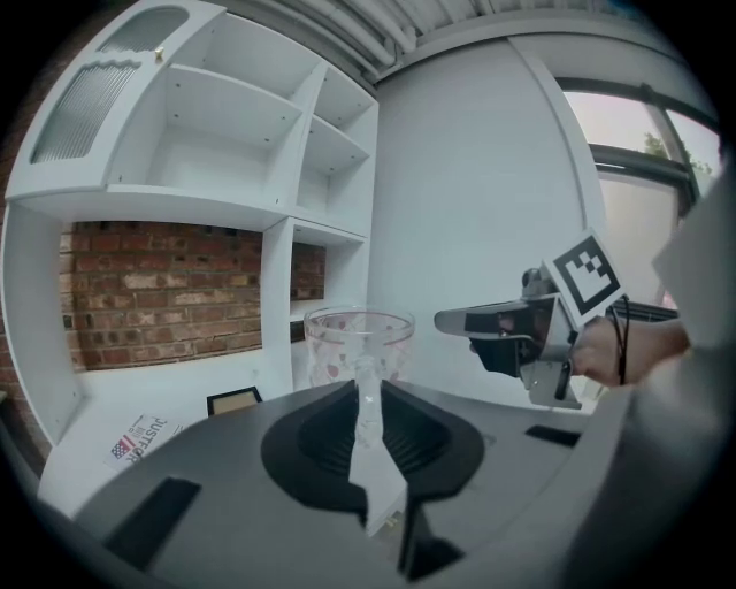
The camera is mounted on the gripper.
Q: What is the distance between the cup seen at column 360, row 339 and the spot at column 305, row 274, measured point to point?
a) 72.6cm b) 291.3cm c) 145.4cm
A: a
Q: Camera distance of the cup seen at column 360, row 339?
a) 11.1cm b) 5.5cm
A: a
Q: Say which is nearer to the lens: the spot at column 305, row 274 or the spot at column 299, row 312.
a) the spot at column 299, row 312 b) the spot at column 305, row 274
A: a
Q: Please report the distance between the lens and the spot at column 288, row 314.
a) 41.5cm b) 86.5cm
A: a
